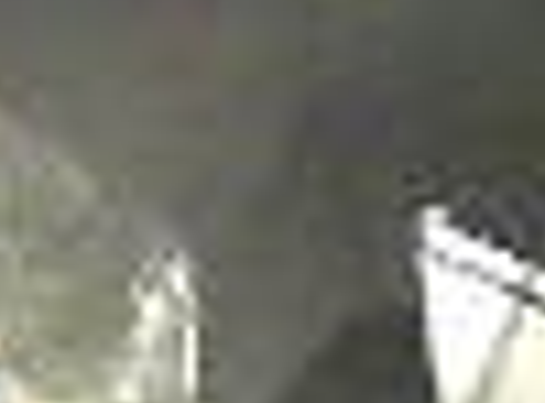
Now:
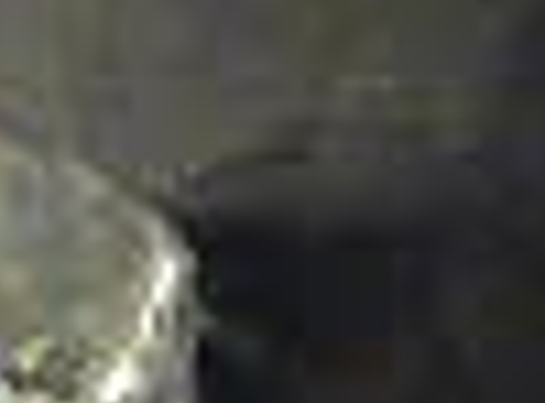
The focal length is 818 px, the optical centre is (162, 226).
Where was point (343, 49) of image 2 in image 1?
[440, 20]
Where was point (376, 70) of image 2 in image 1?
[457, 33]
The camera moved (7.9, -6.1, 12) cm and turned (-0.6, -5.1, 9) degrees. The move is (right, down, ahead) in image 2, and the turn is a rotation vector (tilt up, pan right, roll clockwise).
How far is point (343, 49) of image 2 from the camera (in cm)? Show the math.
In image 1: (440, 20)
Lens distortion: too large to triangulate
Estimated depth ≈ 15.8 cm
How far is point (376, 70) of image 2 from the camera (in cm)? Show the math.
In image 1: (457, 33)
Lens distortion: too large to triangulate
Estimated depth ≈ 15.3 cm
